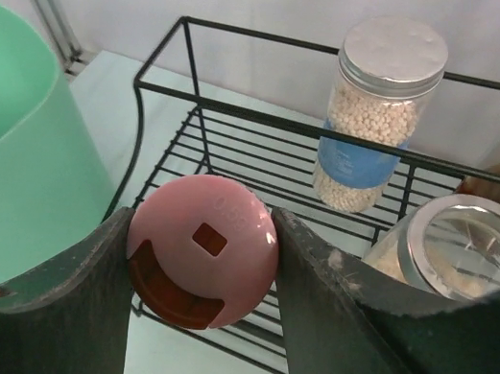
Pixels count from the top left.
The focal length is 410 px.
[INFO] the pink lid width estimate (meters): 0.045
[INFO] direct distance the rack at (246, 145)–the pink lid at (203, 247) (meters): 0.442
